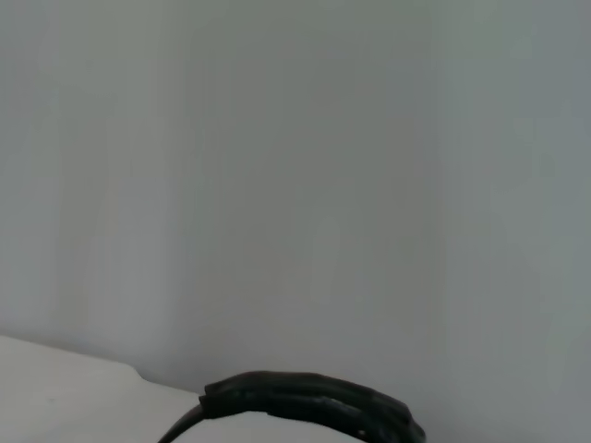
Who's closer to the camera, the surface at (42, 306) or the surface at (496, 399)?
the surface at (496, 399)
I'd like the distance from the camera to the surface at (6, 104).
approx. 653 mm
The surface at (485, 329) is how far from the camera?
approx. 441 mm
